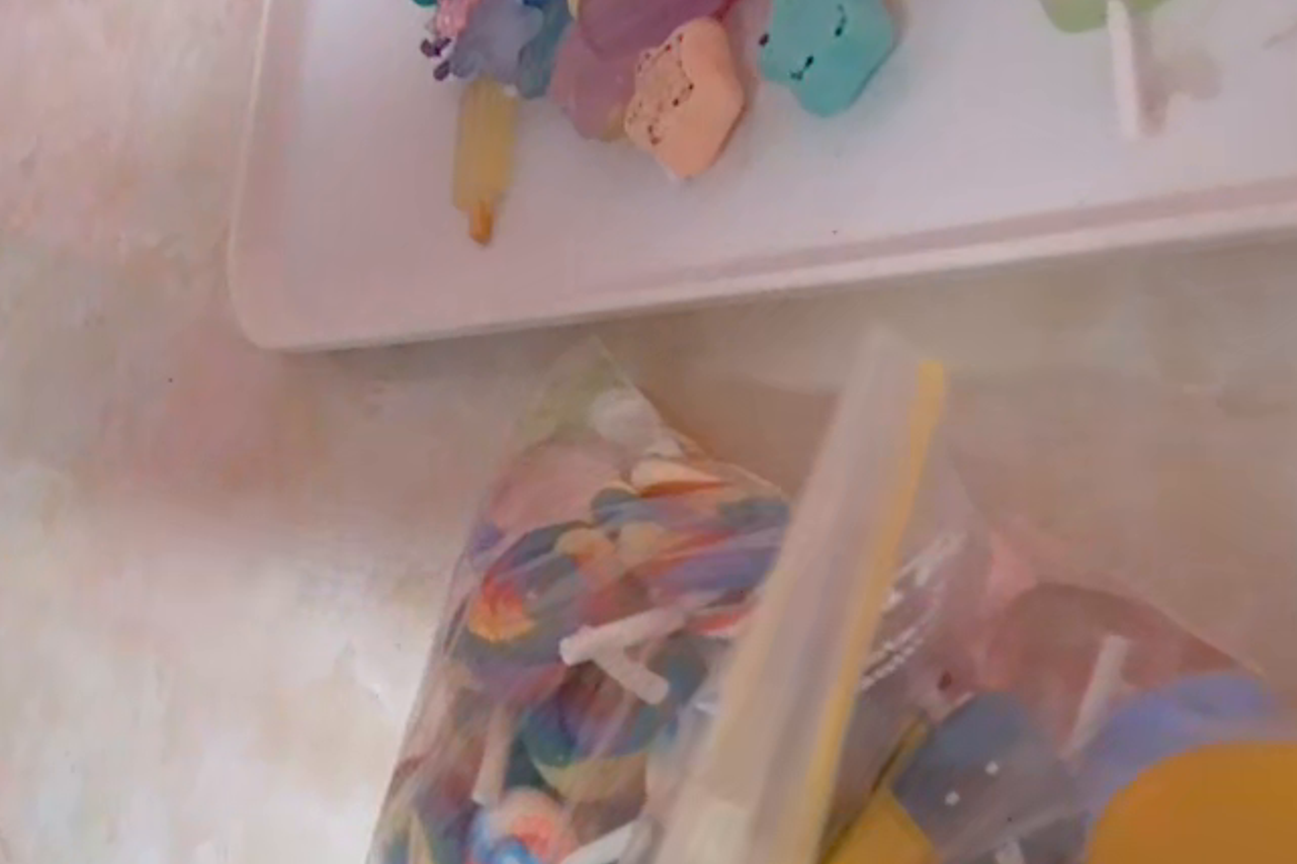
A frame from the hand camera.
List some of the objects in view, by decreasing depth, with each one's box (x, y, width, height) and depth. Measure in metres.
colorful swirl lollipop: [451, 522, 188, 180], 0.193 m
colorful swirl lollipop: [516, 666, 154, 141], 0.179 m

